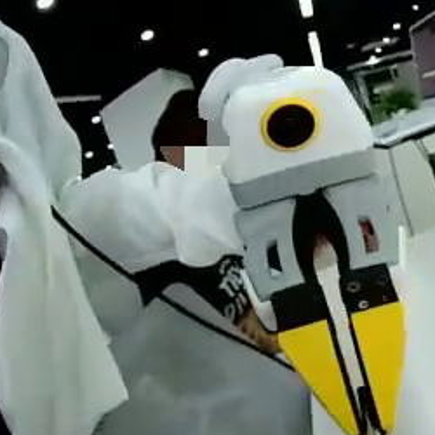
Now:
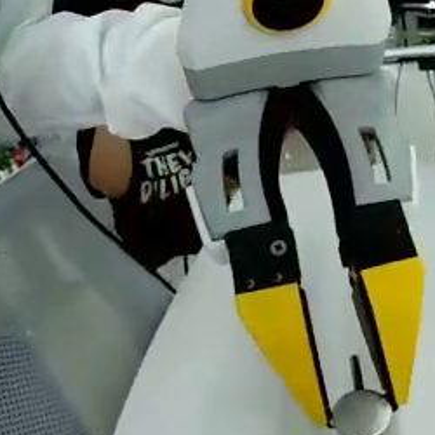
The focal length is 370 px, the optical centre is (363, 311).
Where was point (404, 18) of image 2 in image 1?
[355, 81]
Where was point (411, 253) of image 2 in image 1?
moved
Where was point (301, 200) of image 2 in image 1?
hidden
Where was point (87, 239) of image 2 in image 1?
[231, 352]
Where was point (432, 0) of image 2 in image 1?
[372, 56]
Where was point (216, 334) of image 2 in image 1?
hidden
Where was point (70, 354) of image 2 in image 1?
out of view
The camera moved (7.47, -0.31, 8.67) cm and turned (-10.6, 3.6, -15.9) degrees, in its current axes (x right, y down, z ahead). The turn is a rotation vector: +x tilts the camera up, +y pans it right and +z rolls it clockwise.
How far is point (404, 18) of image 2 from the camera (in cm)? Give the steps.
In image 1: (355, 81)
Lens distortion: too large to triangulate
Depth by eye ≈ 387.1 cm
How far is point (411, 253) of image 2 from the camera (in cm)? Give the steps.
In image 1: it moved, so can't triangulate
Depth by eye ≈ 12.0 cm
